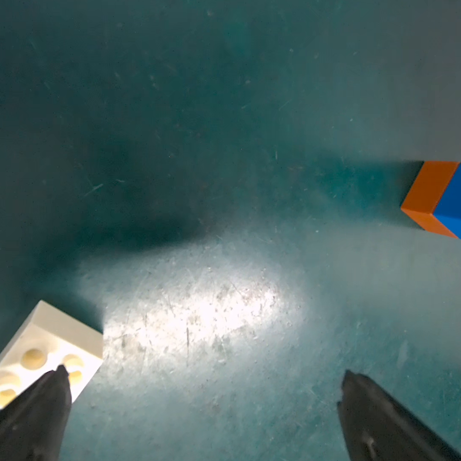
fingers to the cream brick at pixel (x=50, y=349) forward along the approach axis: 13 mm.
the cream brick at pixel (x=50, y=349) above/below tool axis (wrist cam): Up: 4 mm.
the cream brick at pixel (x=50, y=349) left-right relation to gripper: Left.
